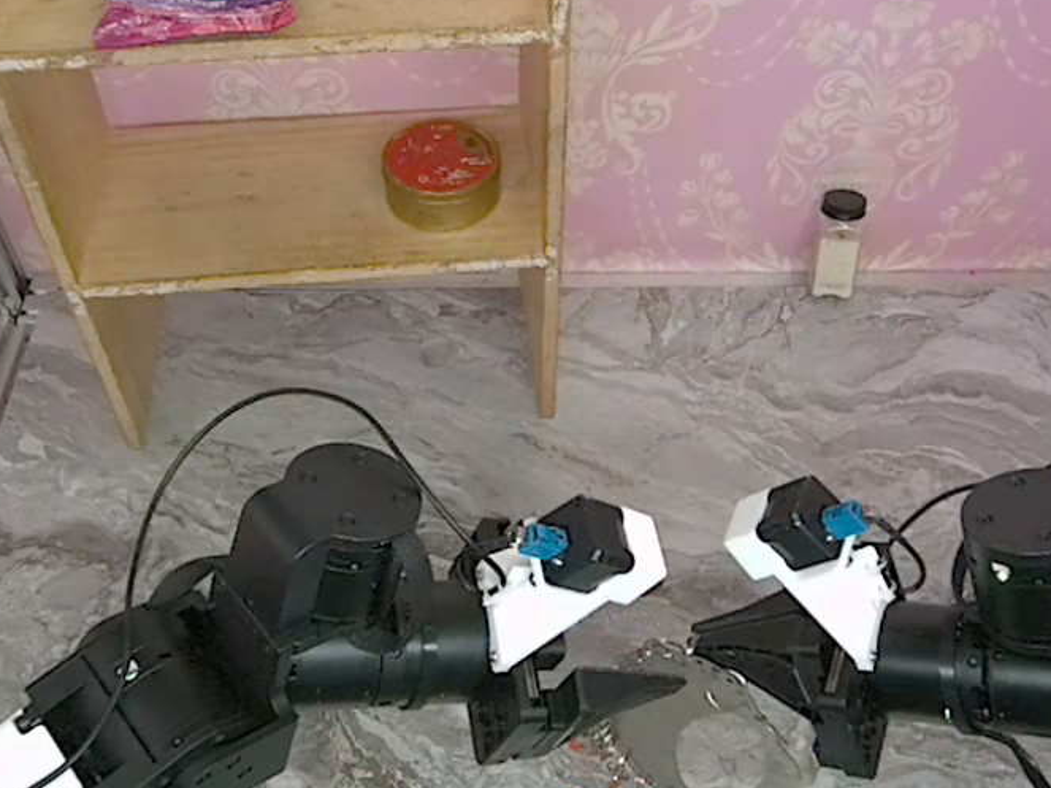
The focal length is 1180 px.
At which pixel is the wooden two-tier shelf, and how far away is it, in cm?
(137, 216), 99.0 cm
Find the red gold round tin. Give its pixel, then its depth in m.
(439, 178), 0.965 m
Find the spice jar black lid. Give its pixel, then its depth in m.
(840, 210), 1.173 m
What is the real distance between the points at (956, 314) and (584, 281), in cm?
38.6
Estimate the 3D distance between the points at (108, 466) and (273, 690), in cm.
67.4
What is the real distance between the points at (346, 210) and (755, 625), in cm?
55.0
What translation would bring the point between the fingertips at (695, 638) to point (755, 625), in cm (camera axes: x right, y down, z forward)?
2.4, -1.5, -4.1
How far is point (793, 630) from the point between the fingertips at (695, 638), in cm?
7.6
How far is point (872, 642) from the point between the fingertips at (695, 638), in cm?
10.8
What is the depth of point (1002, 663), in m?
0.525
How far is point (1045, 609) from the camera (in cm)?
48.3
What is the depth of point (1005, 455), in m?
1.094
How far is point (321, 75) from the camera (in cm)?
108.6
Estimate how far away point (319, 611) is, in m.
0.474
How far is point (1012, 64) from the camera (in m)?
1.072
